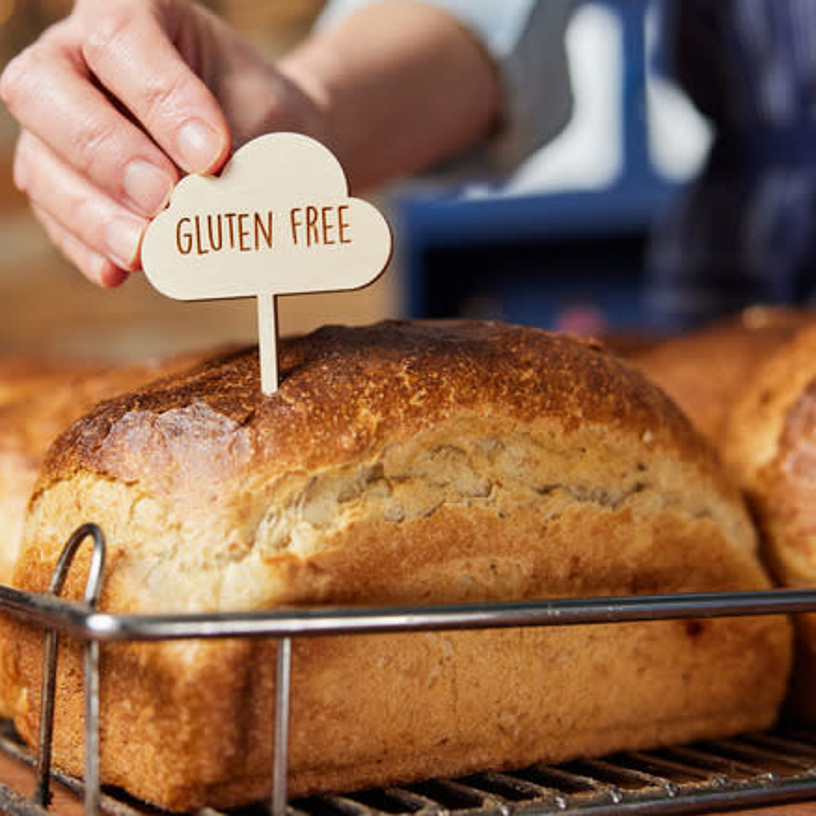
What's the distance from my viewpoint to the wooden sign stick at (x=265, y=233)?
0.503 m

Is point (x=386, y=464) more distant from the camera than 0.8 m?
No

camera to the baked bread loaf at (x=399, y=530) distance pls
0.510 m

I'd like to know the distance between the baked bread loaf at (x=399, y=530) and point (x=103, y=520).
0.076 m

